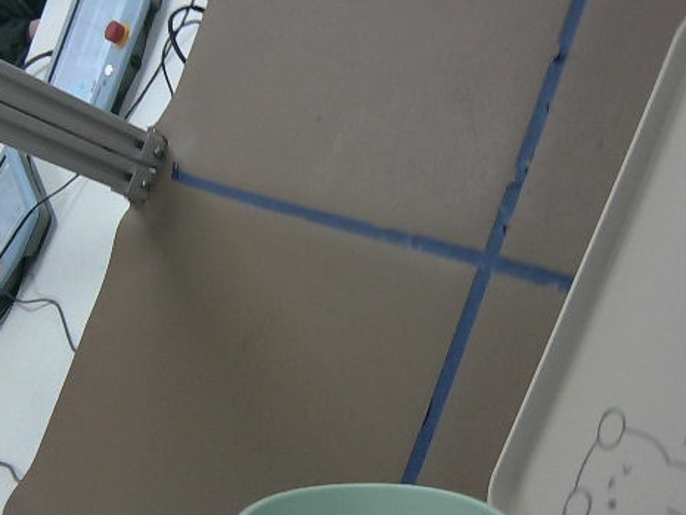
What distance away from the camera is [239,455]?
49.0 cm

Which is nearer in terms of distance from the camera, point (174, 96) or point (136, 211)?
point (136, 211)

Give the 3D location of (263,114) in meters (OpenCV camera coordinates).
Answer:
(-0.073, -0.132, 0.629)

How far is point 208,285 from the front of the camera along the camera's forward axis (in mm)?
582

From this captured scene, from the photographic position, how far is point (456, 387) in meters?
0.41

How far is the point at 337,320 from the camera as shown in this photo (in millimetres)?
483

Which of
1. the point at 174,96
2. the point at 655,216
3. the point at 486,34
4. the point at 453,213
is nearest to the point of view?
the point at 655,216

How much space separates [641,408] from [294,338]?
242mm

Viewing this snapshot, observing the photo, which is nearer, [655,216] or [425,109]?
[655,216]

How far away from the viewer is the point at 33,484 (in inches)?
24.53

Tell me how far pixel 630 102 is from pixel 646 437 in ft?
0.65

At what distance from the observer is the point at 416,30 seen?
550 millimetres

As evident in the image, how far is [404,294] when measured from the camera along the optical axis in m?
0.46

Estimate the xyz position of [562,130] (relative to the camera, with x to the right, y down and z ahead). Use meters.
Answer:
(0.137, -0.079, 0.434)

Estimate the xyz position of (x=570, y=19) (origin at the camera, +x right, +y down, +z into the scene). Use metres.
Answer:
(0.152, -0.159, 0.463)

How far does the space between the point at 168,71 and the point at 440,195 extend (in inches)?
21.74

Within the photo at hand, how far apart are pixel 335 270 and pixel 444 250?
0.295 feet

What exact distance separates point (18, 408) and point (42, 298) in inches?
6.12

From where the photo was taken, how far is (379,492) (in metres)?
0.19

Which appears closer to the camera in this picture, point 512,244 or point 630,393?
point 630,393

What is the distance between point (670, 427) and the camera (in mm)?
331

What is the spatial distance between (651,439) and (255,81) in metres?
0.47

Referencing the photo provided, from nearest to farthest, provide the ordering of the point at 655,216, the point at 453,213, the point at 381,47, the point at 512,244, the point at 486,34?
the point at 655,216 → the point at 512,244 → the point at 453,213 → the point at 486,34 → the point at 381,47
